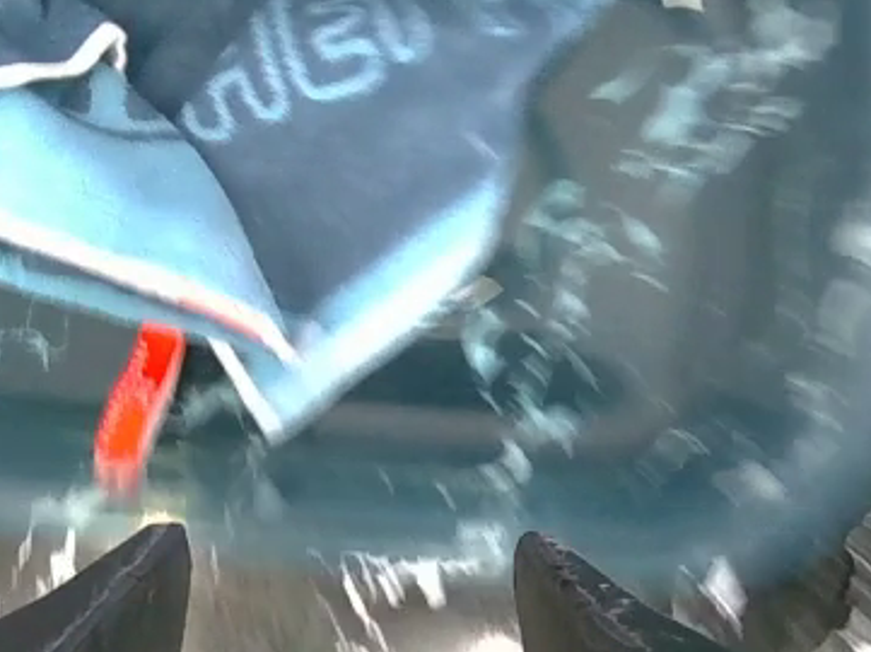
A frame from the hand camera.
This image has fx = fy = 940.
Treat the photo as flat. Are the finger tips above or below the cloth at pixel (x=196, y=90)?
In the photo, the finger tips are below the cloth at pixel (x=196, y=90).
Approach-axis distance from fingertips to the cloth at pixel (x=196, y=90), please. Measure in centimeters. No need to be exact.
Approx. 23 cm.
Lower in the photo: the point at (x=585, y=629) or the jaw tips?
The point at (x=585, y=629) is lower in the photo.
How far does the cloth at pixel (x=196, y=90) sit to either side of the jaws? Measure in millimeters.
59 mm to the left, approximately.
